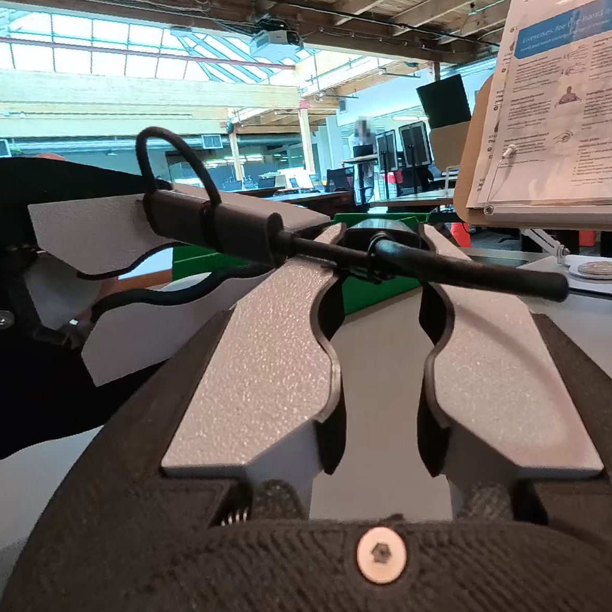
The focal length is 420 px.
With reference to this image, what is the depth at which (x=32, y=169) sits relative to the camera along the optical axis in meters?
0.139

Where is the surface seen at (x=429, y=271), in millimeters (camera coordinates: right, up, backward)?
(29, 9, -94)

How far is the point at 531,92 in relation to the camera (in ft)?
1.542

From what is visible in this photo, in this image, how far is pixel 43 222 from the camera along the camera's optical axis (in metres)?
0.144

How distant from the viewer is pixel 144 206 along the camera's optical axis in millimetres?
150

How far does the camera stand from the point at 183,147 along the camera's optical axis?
14.5cm

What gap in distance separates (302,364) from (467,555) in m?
0.043

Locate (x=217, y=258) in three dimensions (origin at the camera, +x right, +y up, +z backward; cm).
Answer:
(-8.3, 5.2, -44.2)

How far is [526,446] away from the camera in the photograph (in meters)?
0.063

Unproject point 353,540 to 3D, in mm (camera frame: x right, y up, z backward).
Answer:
(7, -28, -54)

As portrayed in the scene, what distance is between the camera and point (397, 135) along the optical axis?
315.3 centimetres

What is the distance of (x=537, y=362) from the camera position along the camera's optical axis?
0.075 meters

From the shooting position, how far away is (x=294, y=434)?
71 millimetres
